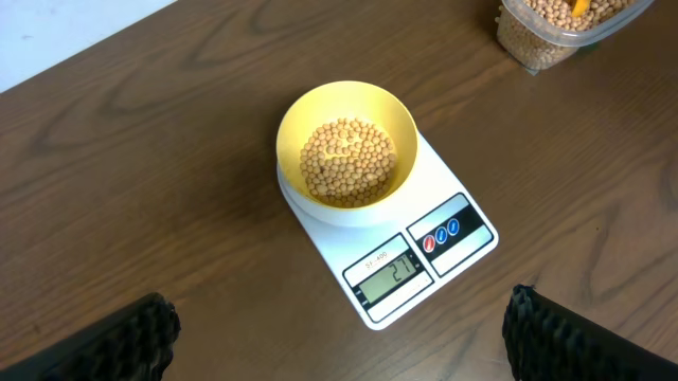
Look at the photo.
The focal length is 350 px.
Along the gripper's pointing direction, would the bowl at (346, 98) lie beyond a 100 mm advance? (yes/no)
Yes
The bowl at (346, 98) is the target. How far do I shift sideways and vertically to align (millimetres)?
5 right, 8 up
Is the white scale at (394, 259) less than 100 mm from the gripper's fingertips? (yes/no)
No
